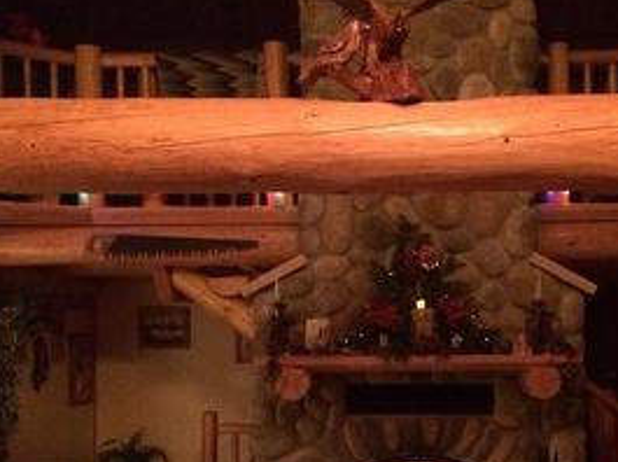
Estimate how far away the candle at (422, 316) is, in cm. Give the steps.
Opposite edges: (423, 297), (423, 342)
Physical size ≈ 24.3 cm
Size in the image = 342 − 297 = 45 px
Focal length ≈ 1010 px
Distance from the camera = focal length × physical size ÷ size in the image = 1010 × 24.3 ÷ 45 = 545.4 cm
